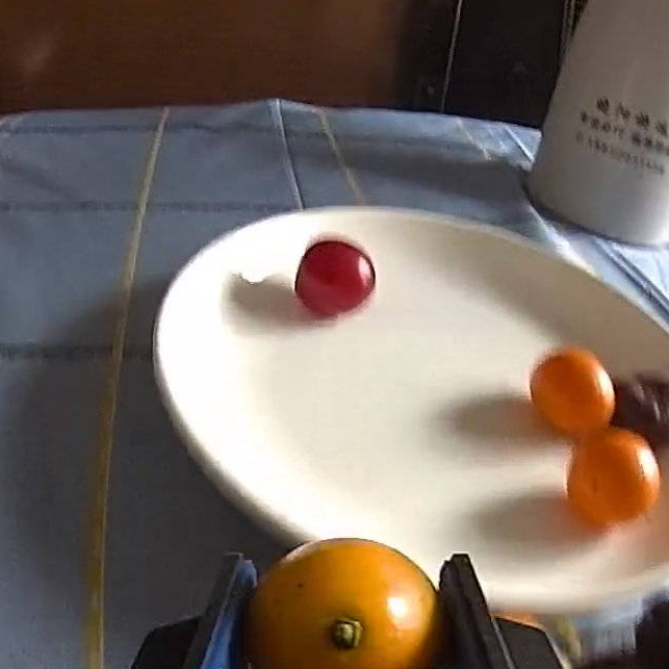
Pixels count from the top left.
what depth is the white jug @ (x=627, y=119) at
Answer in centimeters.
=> approx. 43.0 centimeters
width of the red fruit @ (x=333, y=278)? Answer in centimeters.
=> approx. 3.8 centimeters
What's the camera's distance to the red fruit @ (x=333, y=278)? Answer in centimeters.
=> approx. 29.3 centimeters
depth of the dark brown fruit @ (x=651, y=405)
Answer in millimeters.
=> approx. 268 millimeters
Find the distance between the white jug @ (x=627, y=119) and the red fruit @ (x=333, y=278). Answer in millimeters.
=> approx. 316 millimeters
